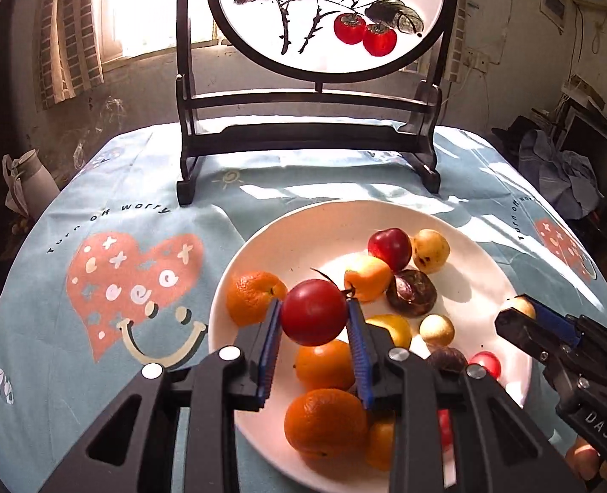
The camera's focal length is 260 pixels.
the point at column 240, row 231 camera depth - 253 mm.
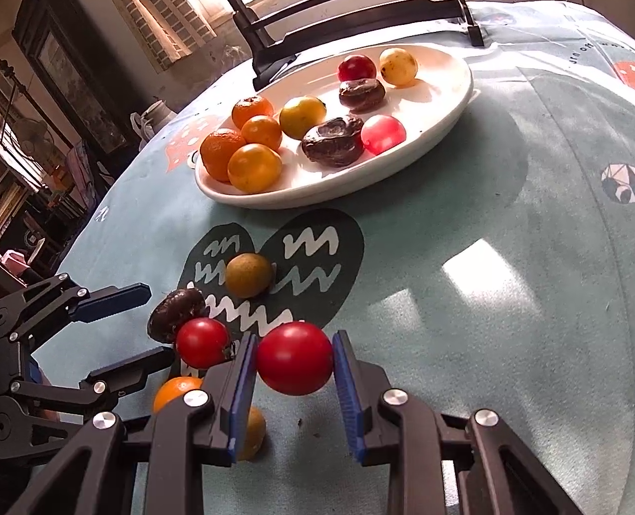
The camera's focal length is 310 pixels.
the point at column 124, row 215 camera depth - 352 mm.
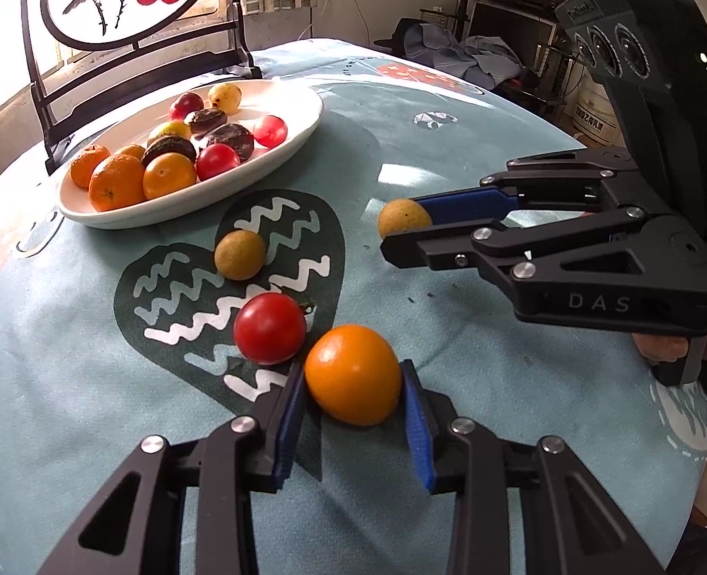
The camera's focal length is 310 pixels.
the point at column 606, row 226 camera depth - 73 mm.
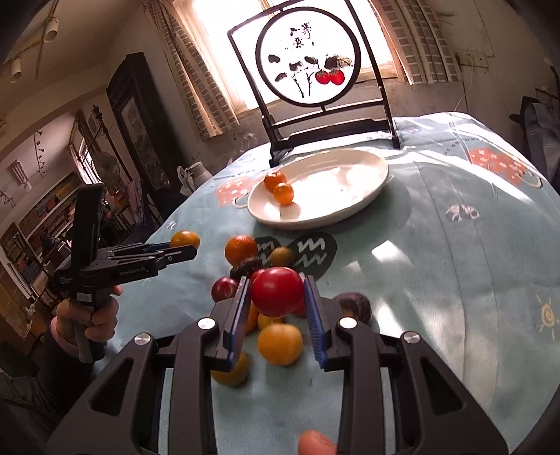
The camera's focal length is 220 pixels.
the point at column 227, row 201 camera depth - 505 mm.
